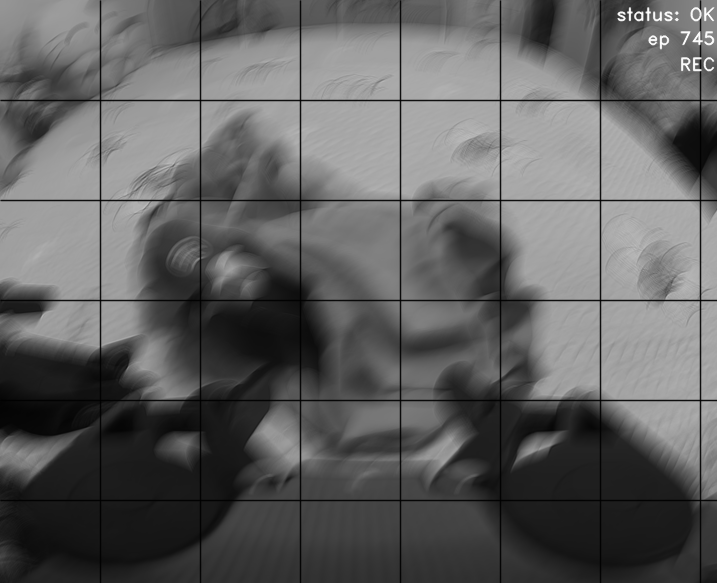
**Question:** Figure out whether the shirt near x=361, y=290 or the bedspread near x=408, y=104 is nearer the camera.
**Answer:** It looks like the shirt is nearer.

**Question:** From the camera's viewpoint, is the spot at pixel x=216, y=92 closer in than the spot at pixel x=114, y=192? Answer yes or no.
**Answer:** no

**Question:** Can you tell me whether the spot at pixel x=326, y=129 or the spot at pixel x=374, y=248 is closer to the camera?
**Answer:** I'd say the spot at pixel x=374, y=248.

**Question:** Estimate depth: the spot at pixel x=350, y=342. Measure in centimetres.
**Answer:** Roughly 20.7 centimetres.

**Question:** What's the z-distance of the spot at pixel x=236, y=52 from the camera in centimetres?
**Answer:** That's 101.3 centimetres.

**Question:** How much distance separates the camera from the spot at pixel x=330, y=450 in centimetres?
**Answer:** I'd estimate 22.9 centimetres.

